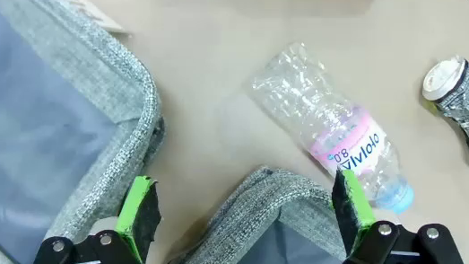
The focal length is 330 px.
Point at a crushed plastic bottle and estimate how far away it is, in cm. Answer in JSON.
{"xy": [334, 124], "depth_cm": 23.3}
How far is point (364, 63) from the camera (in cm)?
29.0
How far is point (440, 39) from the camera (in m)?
0.31
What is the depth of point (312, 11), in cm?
28.9
